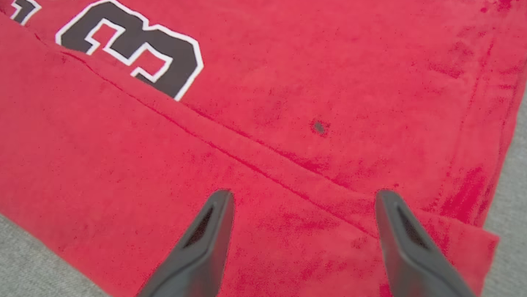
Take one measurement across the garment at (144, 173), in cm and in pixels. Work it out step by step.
Real span: about 16.1 cm
Opposite edges: (73, 265), (276, 6)
Apparent span = sqrt((276 - 73)^2 + (265 - 6)^2) = 329 px
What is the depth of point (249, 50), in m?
0.184
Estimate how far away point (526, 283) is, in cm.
14.6
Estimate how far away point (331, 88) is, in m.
0.177
